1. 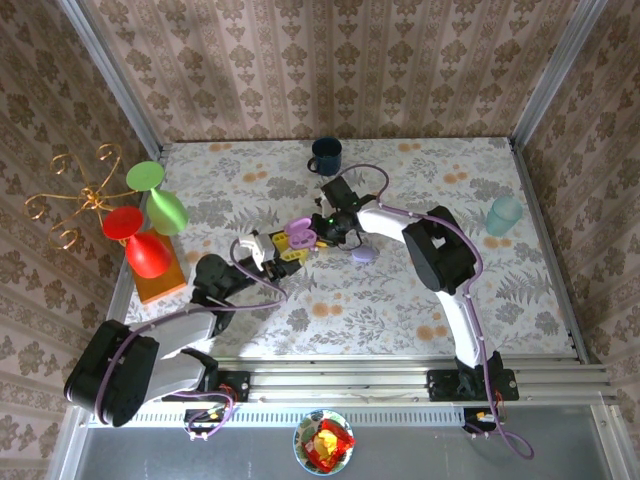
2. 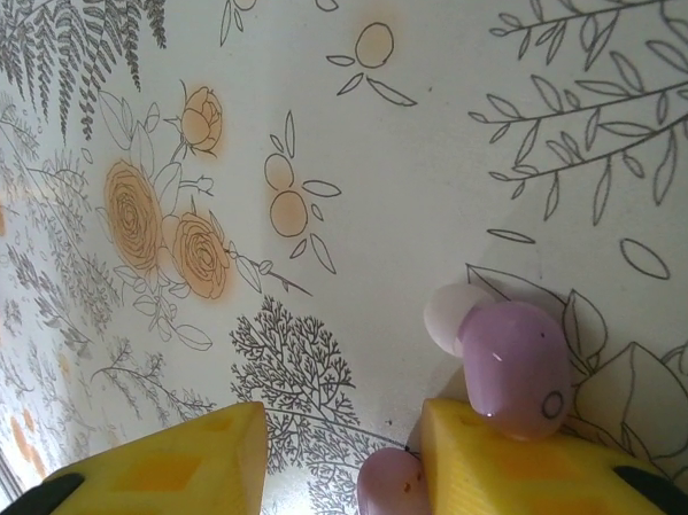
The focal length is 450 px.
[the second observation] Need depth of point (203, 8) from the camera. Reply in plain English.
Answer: About 11.0 cm from the camera.
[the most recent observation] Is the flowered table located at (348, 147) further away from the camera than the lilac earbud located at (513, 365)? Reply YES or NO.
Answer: YES
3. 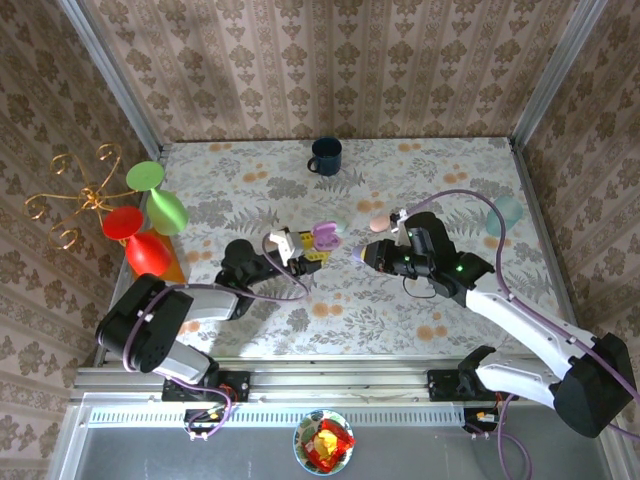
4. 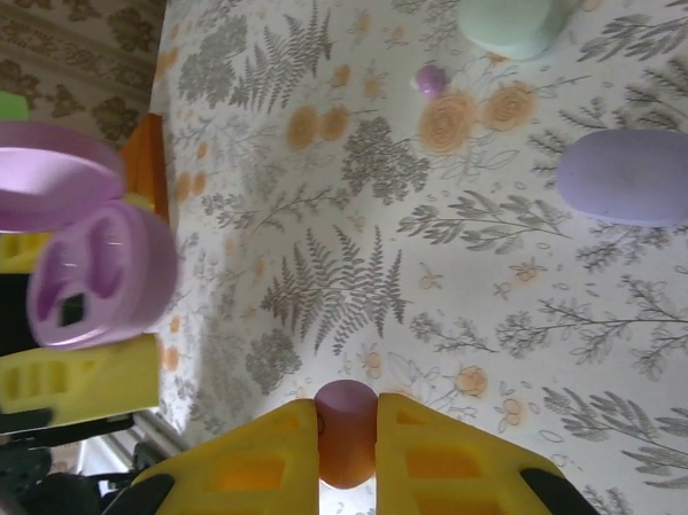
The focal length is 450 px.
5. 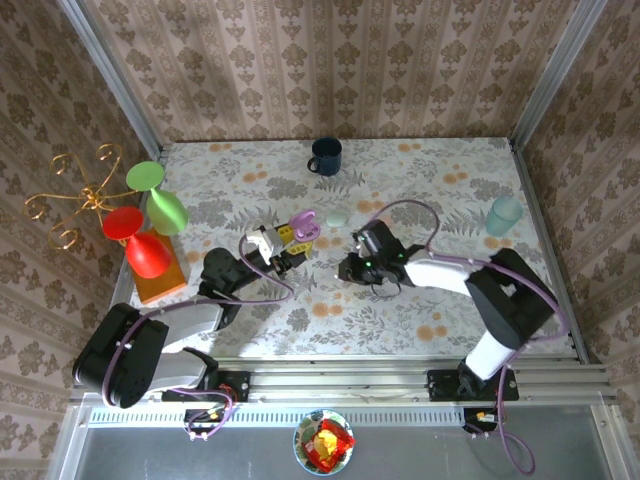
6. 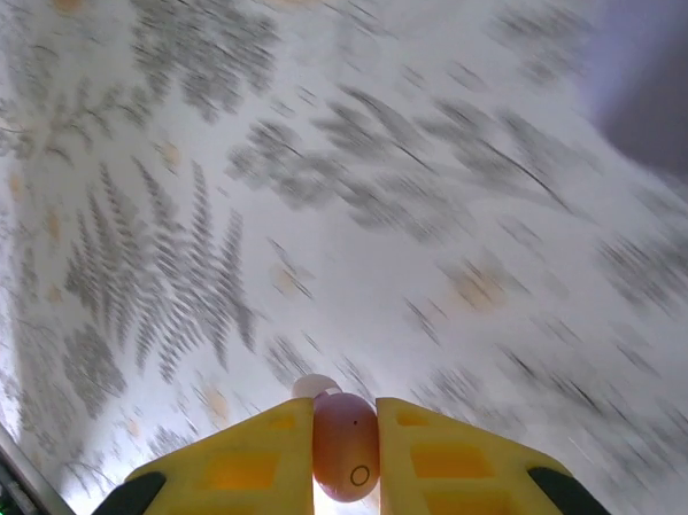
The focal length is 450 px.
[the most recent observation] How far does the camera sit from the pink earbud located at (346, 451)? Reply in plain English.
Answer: 8.6 cm or so.
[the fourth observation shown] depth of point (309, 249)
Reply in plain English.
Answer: 36.9 cm.
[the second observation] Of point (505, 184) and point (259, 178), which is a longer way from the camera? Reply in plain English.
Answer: Point (259, 178).
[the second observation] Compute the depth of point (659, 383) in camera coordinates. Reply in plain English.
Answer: The depth is 6.6 cm.
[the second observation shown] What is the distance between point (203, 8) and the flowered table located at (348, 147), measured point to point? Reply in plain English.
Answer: Just about 5.7 cm.
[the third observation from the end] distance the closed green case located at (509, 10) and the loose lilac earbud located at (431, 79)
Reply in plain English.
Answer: Around 6.1 cm.
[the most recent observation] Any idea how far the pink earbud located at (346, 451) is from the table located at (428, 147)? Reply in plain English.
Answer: Approximately 7.1 cm.
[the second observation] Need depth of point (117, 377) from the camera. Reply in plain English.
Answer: Looks like 20.1 cm.
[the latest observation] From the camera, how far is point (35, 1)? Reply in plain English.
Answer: Around 22.7 cm.
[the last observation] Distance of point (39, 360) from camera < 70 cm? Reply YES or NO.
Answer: YES
